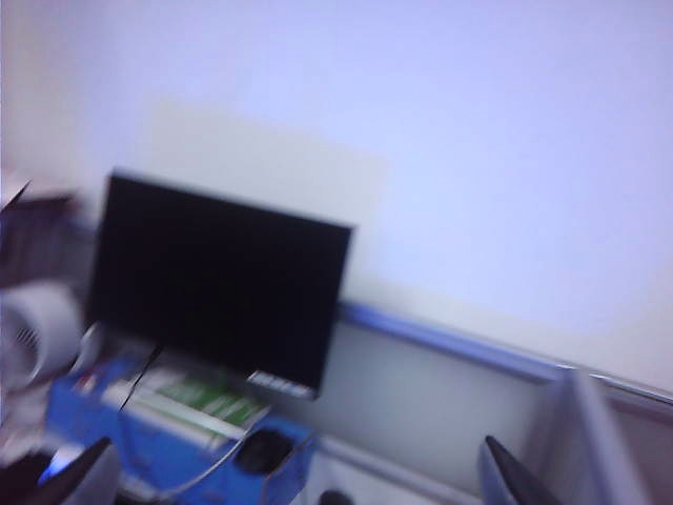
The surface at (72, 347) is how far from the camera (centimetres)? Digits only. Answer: 104.3
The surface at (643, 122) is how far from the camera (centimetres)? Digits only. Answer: 74.6
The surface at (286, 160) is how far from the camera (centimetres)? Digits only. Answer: 95.8
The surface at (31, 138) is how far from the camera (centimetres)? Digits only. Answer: 118.2
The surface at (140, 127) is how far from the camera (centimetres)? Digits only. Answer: 106.9
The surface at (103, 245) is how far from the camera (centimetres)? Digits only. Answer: 99.9
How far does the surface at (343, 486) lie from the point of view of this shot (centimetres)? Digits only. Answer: 93.7
